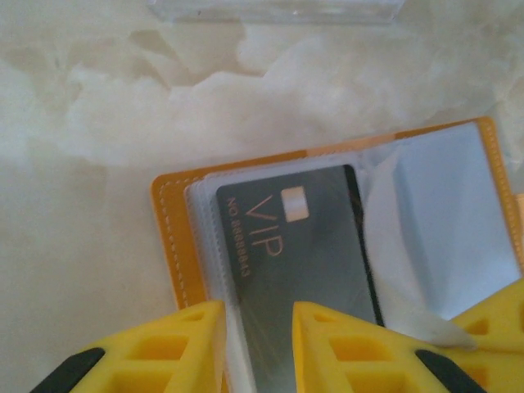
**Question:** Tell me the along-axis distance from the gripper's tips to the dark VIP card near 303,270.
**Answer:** The dark VIP card near 303,270 is 0.017 m ahead.

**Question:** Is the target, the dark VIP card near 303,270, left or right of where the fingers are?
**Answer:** From what I can see, right.

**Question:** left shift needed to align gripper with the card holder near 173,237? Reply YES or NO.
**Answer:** YES

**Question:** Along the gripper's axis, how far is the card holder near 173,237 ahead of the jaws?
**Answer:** The card holder near 173,237 is 0.019 m ahead.

